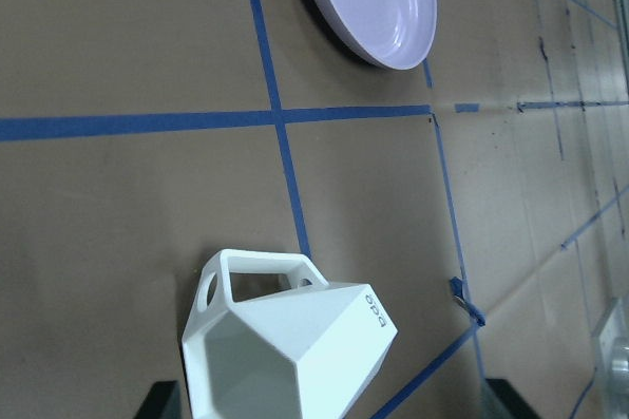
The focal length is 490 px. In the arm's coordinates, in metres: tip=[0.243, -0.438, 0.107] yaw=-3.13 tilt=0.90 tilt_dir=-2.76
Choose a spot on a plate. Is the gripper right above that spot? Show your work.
Plate: pixel (377, 0)
Spot straight below the gripper: (138, 361)
Error right in the image ≈ 0.216 m
Error up in the image ≈ 0.292 m
Image right, in the arm's axes = (cos(yaw), sin(yaw)) = (cos(-3.13), sin(-3.13)) = (-1.000, -0.012)
Image up, in the arm's axes = (-sin(yaw), cos(yaw)) = (0.012, -1.000)
Move = error right × image right + error up × image up = 0.216 × (-1.000, -0.012) + 0.292 × (0.012, -1.000) = (-0.212, -0.295) m
New position = tip + move = (0.243, -0.438) + (-0.212, -0.295) = (0.031, -0.733) m
Length of the move = √((-0.212)² + (-0.295)²) = 0.363 m
Lined up (within 0.02 m)? 0.363 ≥ 0.02, so no
